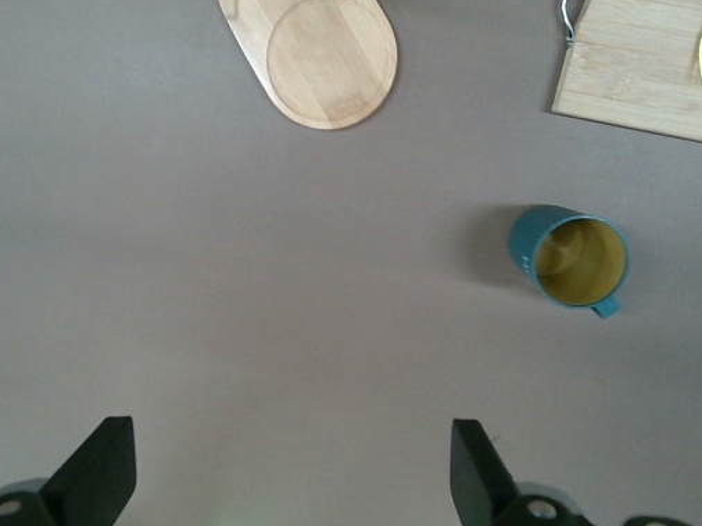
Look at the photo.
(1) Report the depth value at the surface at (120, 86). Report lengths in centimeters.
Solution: 54.9
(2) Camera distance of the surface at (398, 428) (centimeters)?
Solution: 61.8
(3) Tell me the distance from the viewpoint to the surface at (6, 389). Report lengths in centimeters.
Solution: 63.5
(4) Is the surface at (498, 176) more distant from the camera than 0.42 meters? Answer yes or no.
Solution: Yes
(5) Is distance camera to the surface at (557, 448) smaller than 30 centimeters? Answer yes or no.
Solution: No
